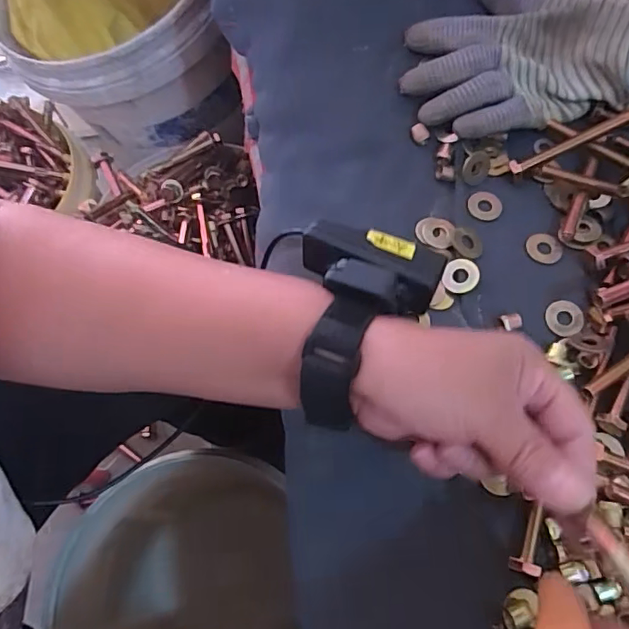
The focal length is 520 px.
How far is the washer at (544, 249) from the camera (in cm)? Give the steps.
Edge pixels: (525, 248), (563, 248)
Actual size ≈ 2.6 cm
Apparent size = 563 - 525 = 38 px
Depth = focal length * actual size / apparent size = 520 * 2.6 / 38 = 35.6 cm
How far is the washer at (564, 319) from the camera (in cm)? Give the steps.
Edge pixels: (544, 319), (584, 319)
Actual size ≈ 2.6 cm
Apparent size = 584 - 544 = 40 px
Depth = focal length * actual size / apparent size = 520 * 2.6 / 40 = 33.8 cm
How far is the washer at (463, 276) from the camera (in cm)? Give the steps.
Edge pixels: (442, 277), (480, 277)
Actual size ≈ 2.6 cm
Apparent size = 480 - 442 = 38 px
Depth = focal length * actual size / apparent size = 520 * 2.6 / 38 = 35.6 cm
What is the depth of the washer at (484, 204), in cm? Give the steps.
Edge pixels: (466, 206), (502, 206)
Actual size ≈ 2.6 cm
Apparent size = 502 - 466 = 36 px
Depth = focal length * actual size / apparent size = 520 * 2.6 / 36 = 37.6 cm
